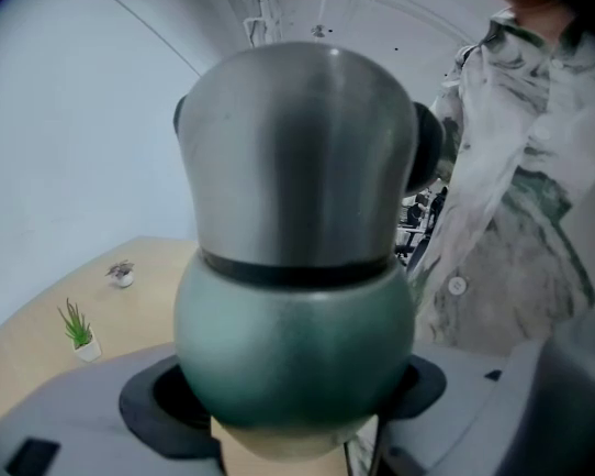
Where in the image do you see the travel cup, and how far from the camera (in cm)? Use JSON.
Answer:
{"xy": [295, 342], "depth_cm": 7.4}

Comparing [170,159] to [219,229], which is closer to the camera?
[219,229]

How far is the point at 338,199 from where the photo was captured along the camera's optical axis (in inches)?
3.24

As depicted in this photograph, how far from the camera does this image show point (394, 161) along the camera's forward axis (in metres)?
0.089

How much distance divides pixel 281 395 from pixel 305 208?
10.2cm

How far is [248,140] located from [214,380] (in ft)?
0.448

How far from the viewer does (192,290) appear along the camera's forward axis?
0.080 meters

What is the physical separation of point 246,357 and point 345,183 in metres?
0.105

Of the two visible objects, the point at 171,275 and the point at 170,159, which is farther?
the point at 170,159

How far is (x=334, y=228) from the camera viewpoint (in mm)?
82

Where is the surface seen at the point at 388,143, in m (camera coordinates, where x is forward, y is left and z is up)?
(0.086, -0.054, 0.057)

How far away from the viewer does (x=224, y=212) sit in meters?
0.082

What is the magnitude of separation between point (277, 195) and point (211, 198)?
3.8 cm

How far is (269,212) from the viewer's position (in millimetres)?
80

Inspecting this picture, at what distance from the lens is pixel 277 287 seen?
8.0 cm

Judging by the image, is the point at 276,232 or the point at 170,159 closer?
the point at 276,232

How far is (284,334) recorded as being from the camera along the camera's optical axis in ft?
0.245

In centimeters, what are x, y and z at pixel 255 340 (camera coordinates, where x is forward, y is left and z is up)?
(7.3, 2.1, -5.2)
